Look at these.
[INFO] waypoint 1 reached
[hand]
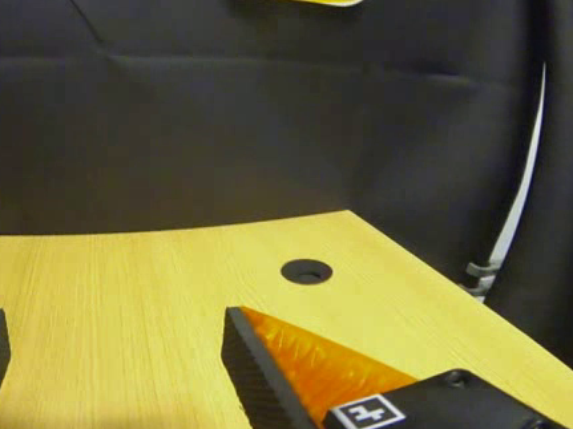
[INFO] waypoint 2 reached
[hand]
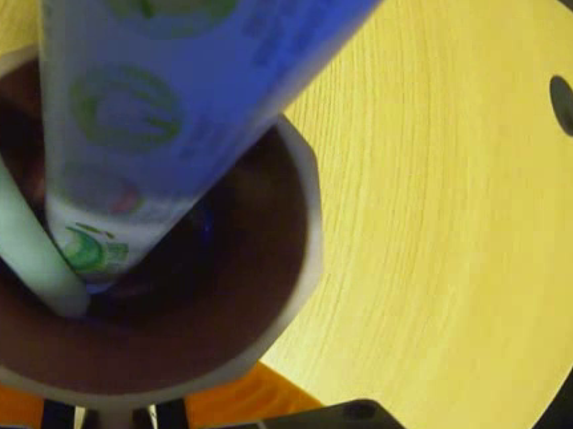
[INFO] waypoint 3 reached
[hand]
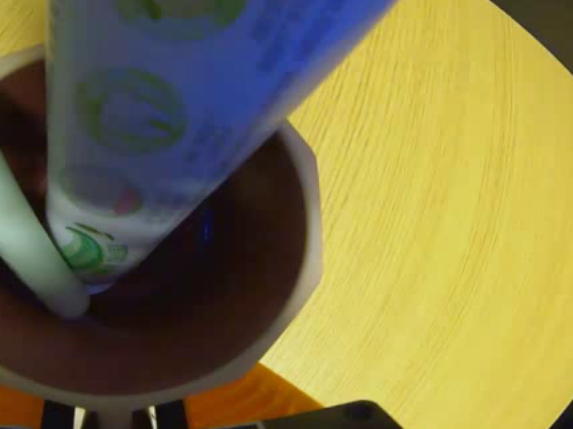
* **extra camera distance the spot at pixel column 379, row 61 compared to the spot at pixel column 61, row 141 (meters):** 0.192
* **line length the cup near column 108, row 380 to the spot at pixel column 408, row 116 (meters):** 0.238
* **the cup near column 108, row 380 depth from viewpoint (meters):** 0.082
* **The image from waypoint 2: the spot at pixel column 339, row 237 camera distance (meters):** 0.206
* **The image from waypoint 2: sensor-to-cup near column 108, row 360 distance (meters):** 0.087
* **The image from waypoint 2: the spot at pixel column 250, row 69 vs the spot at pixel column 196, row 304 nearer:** spot at pixel column 250, row 69
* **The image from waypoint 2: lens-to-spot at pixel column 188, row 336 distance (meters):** 0.095
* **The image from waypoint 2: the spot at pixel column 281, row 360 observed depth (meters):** 0.194
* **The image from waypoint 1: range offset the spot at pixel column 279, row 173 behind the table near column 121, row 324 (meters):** 0.183
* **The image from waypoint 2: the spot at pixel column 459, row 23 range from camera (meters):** 0.263
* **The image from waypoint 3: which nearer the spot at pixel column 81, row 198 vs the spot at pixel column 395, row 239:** spot at pixel column 81, row 198
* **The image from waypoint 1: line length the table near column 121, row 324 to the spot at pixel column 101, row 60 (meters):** 0.275
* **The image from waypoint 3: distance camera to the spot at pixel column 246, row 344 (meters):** 0.085
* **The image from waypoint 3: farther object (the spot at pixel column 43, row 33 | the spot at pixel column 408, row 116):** spot at pixel column 408, row 116
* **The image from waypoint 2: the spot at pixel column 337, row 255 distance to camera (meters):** 0.205
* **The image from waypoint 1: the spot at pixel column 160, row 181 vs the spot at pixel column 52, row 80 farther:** spot at pixel column 160, row 181
